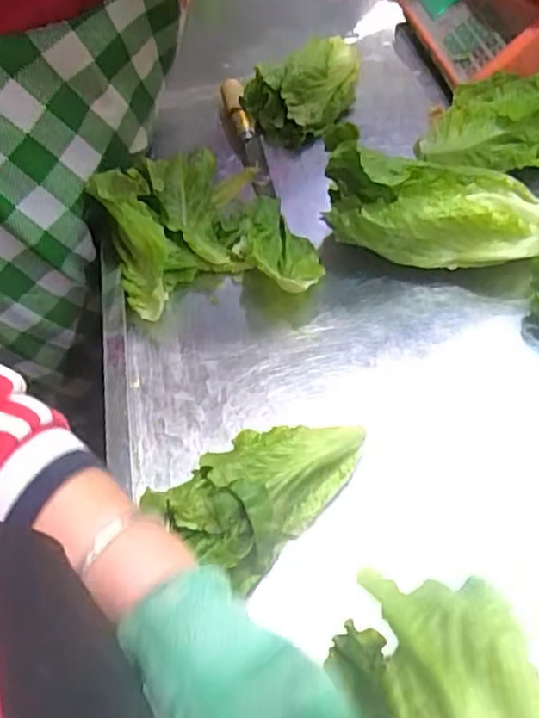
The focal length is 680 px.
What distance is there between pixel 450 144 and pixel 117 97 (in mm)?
312

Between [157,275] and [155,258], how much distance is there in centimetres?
1.5

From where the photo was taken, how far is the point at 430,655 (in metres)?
0.32

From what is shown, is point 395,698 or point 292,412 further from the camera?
point 292,412

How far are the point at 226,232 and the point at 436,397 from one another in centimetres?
24.4

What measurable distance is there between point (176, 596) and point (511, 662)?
0.14 m

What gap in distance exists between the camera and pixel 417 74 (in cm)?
78.0

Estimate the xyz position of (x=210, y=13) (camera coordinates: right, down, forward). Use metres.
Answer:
(-0.085, -0.500, 0.967)

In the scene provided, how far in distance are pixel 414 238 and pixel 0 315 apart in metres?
0.40

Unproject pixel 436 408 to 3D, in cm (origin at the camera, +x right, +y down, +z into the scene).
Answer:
(13.6, 4.0, 55.7)

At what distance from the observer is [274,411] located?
0.55m

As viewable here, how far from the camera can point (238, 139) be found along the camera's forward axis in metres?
0.73

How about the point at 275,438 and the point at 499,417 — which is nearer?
the point at 275,438

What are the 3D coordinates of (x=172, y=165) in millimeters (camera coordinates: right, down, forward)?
(-92, -184, 645)

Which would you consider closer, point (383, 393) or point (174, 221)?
point (383, 393)

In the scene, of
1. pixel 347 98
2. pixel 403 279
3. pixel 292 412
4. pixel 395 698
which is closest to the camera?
pixel 395 698

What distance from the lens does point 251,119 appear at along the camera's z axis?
732 mm

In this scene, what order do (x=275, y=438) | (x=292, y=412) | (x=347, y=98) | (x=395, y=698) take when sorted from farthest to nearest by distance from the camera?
1. (x=347, y=98)
2. (x=292, y=412)
3. (x=275, y=438)
4. (x=395, y=698)

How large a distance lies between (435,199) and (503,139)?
0.14m

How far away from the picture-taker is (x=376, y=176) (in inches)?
21.41

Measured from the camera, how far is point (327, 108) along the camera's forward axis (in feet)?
2.38

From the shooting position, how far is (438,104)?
752 millimetres

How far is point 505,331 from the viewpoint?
56.6 cm
